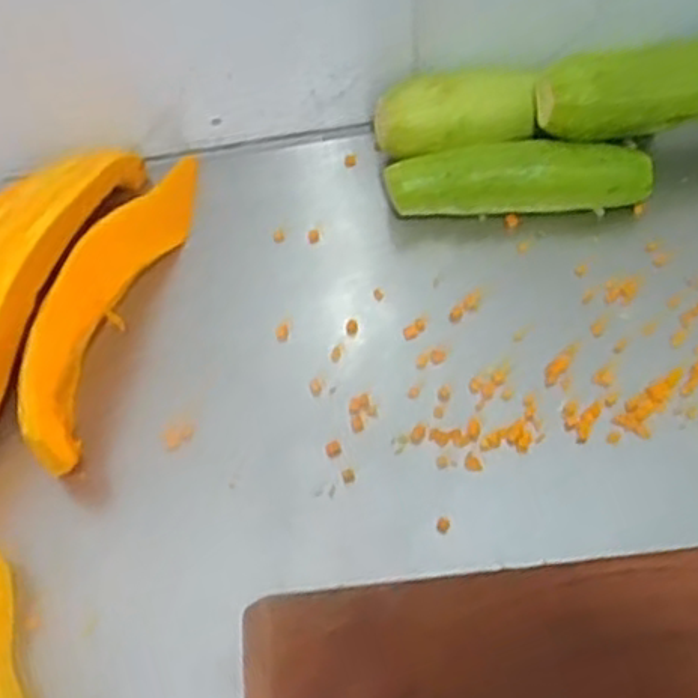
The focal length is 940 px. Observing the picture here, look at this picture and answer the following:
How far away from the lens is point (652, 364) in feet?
2.312

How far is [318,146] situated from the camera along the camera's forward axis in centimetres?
83.2

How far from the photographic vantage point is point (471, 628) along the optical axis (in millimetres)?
578

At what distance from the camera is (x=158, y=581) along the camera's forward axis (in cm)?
63.8

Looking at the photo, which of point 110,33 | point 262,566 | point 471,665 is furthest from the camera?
point 110,33

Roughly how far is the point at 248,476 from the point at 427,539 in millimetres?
136

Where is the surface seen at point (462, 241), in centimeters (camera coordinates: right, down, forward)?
(9.4, -8.8, 77.4)

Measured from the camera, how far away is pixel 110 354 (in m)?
0.730

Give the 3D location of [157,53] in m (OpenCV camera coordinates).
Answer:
(-0.147, -0.228, 0.747)

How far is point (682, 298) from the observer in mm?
736

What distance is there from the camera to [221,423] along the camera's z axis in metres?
0.700

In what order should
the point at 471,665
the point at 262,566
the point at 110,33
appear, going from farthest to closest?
the point at 110,33
the point at 262,566
the point at 471,665

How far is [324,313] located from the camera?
74.2 cm

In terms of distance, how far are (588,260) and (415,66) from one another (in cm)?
21.8

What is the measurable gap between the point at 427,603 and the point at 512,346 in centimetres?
22.3

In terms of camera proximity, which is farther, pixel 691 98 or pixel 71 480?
pixel 691 98

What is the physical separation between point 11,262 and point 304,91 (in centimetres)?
28.3

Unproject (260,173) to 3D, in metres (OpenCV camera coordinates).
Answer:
(-0.075, -0.150, 0.820)

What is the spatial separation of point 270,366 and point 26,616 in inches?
9.52

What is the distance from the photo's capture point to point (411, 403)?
69.7 cm

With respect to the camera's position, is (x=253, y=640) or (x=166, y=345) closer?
(x=253, y=640)

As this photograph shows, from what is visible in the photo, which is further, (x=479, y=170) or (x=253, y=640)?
(x=479, y=170)

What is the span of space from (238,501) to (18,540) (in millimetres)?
153
